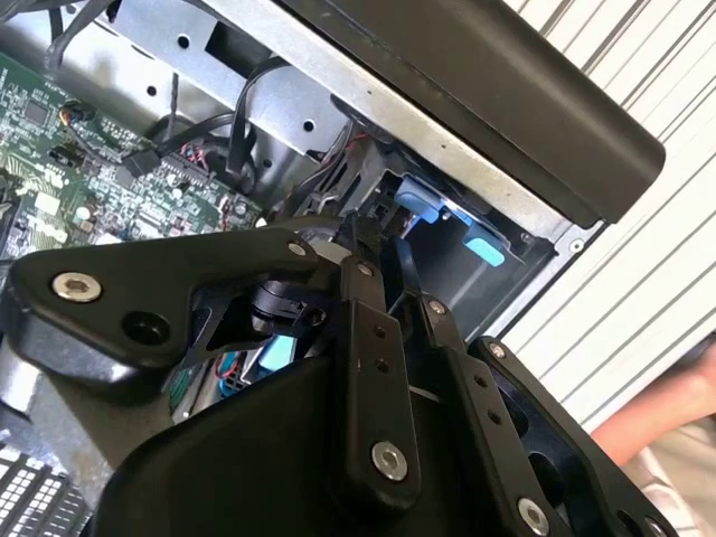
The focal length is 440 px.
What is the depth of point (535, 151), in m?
0.140
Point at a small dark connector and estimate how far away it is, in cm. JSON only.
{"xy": [140, 162], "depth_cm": 25.9}
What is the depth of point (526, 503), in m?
0.066
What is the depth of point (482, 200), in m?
0.154
